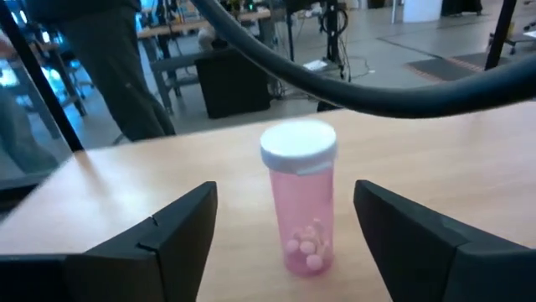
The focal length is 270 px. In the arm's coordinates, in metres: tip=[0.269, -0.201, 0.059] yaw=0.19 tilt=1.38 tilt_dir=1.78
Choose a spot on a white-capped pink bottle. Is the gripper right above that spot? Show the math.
White-capped pink bottle: at (298, 142)
Where the gripper would land: (292, 194)
Gap right in the image ≈ 0.004 m
Gap up in the image ≈ -0.006 m, after correcting for the viewing angle (in raw pixels, the point is above the landing spot)
Image right, in the arm's axes = (cos(yaw), sin(yaw)) = (cos(0.19), sin(0.19)) = (0.982, 0.189)
Image up, in the arm's axes = (-sin(yaw), cos(yaw)) = (-0.189, 0.982)
Move = gap right × image right + gap up × image up = 0.004 × (0.982, 0.189) + (-0.006) × (-0.189, 0.982) = (0.005, -0.005) m
Goal = tip + move = (0.269, -0.201) + (0.005, -0.005) = (0.274, -0.206) m
Distance to move = √(0.005² + (-0.005)²) = 0.007 m
Lined up (within 0.02 m)? 0.007 < 0.02, so yes
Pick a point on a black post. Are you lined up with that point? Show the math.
Black post: at (507, 17)
Where the gripper would land: (292, 194)
Gap right in the image ≈ 0.206 m
Gap up in the image ≈ 0.178 m
Image right, in the arm's axes = (cos(yaw), sin(yaw)) = (cos(0.19), sin(0.19)) = (0.982, 0.189)
Image up, in the arm's axes = (-sin(yaw), cos(yaw)) = (-0.189, 0.982)
Move = gap right × image right + gap up × image up = 0.206 × (0.982, 0.189) + 0.178 × (-0.189, 0.982) = (0.169, 0.214) m
Goal = tip + move = (0.269, -0.201) + (0.169, 0.214) = (0.438, 0.013) m
Distance to move = √(0.169² + 0.214²) = 0.273 m
Lined up (within 0.02 m)? 0.273 ≥ 0.02, so no
